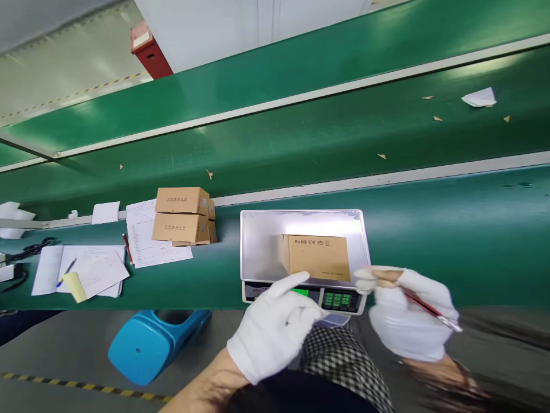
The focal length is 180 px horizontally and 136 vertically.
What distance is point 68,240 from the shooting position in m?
0.50

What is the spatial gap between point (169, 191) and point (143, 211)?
271 millimetres

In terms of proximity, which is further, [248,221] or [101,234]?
[101,234]

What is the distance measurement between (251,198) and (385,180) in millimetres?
379

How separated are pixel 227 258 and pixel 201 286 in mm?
164

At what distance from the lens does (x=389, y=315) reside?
9.60 inches

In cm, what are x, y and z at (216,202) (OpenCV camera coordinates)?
(-18.4, -1.8, 55.8)

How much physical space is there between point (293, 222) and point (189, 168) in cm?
43.7

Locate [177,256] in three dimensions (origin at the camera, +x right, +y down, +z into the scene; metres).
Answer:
(-0.307, 0.219, 0.524)

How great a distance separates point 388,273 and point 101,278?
0.77m

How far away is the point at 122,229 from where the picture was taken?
0.53 meters

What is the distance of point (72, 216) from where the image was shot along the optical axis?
0.52m

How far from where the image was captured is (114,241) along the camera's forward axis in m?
0.51

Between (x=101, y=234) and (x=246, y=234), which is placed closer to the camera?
(x=246, y=234)

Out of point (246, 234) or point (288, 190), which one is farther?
point (288, 190)

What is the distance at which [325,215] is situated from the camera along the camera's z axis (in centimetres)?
45.9

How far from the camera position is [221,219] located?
0.55m

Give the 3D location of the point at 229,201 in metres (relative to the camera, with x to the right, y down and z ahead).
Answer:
(-0.139, -0.022, 0.552)

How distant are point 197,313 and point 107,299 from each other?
619mm

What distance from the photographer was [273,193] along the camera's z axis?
0.59 meters

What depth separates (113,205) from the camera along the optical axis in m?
0.54
